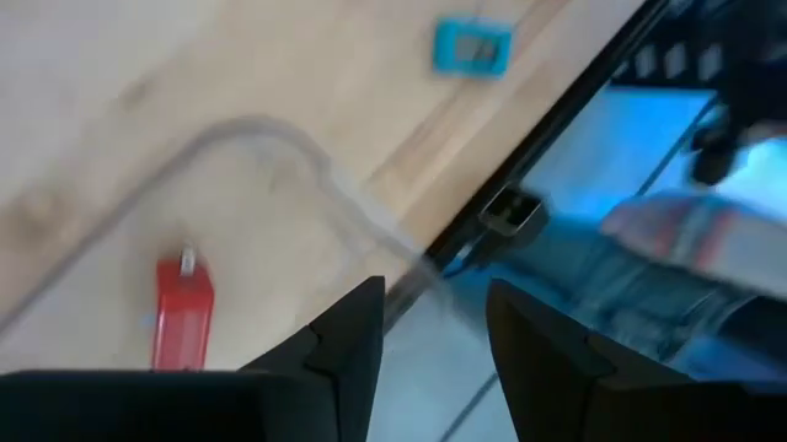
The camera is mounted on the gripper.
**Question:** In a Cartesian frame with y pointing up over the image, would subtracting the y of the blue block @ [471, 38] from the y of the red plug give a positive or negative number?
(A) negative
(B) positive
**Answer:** A

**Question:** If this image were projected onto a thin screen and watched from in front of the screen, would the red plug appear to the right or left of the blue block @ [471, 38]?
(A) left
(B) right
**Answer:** A

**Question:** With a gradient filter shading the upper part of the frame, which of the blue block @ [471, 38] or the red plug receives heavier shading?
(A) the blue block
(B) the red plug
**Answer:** A

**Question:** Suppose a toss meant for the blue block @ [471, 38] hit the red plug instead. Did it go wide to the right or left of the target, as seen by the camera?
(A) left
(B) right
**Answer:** A

